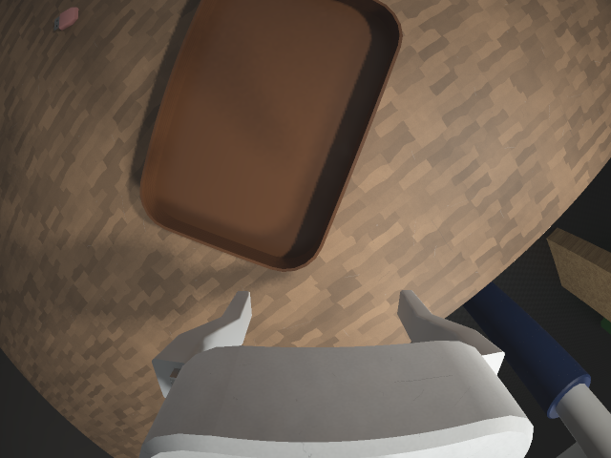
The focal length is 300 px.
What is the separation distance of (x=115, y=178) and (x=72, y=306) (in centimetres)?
17.0

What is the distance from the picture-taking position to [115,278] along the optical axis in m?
0.25

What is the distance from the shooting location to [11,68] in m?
0.19

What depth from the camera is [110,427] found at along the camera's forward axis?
33.0 cm

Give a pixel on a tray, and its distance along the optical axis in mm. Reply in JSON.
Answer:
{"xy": [267, 123], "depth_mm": 208}

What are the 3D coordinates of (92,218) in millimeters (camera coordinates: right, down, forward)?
(-199, -10, 234)

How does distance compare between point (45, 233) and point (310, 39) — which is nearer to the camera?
point (310, 39)

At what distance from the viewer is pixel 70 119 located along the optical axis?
0.21 m

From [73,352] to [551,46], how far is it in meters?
0.63

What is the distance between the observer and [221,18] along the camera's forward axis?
18.4 centimetres

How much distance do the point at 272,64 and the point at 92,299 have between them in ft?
0.94

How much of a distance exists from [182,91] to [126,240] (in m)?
0.14

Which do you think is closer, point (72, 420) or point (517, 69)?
point (517, 69)

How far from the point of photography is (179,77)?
189 millimetres

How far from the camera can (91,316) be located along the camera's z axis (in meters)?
0.27

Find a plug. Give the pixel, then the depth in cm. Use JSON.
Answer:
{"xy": [66, 19], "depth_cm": 17.2}

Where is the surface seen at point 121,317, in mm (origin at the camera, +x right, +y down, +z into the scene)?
(-189, 91, 263)

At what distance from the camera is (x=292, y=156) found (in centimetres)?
21.4

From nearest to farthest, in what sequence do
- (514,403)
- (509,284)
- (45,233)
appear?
(514,403) < (45,233) < (509,284)
